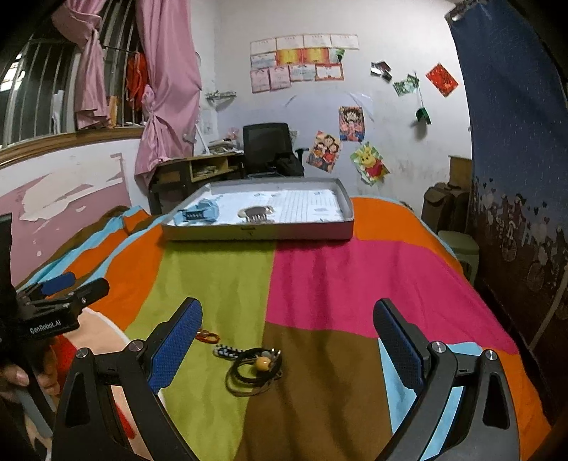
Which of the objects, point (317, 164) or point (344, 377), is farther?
point (317, 164)

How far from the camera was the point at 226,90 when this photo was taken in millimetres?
1925

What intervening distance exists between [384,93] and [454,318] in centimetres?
225.9

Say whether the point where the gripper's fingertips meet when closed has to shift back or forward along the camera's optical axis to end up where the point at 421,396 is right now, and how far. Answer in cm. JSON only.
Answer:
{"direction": "back", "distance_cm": 8.7}

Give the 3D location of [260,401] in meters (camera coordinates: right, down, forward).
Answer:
(-0.026, 0.169, 0.180)

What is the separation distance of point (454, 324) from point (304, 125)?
2.158 metres

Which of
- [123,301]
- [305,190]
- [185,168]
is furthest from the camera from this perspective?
[185,168]

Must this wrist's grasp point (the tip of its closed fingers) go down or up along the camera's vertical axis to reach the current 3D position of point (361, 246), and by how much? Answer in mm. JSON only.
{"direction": "up", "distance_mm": 24}

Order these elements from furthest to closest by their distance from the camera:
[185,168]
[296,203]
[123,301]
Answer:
1. [185,168]
2. [296,203]
3. [123,301]

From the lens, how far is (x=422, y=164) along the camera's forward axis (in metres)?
1.847

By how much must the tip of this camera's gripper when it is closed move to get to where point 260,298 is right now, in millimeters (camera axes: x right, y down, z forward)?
(-37, 46, 163)

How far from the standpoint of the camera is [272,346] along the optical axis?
24.0 centimetres

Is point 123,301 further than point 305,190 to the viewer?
No

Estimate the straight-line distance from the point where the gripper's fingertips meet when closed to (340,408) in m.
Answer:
0.134

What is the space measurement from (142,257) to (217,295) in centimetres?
20.0

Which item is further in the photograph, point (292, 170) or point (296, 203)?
point (292, 170)

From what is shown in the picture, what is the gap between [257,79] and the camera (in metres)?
1.834

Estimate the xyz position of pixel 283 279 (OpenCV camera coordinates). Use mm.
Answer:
(-4, 58, 306)

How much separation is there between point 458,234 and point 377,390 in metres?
1.115

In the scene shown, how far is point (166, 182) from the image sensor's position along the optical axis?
1177 millimetres

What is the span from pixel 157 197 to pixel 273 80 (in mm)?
1646

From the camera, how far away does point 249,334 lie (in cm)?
25.9

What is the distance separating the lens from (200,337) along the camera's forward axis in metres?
0.264

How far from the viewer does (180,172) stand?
113.6 centimetres

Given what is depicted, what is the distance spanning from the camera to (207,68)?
5.591 ft

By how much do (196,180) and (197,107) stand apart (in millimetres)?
865

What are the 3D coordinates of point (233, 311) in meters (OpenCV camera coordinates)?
(-0.073, 0.101, 0.287)
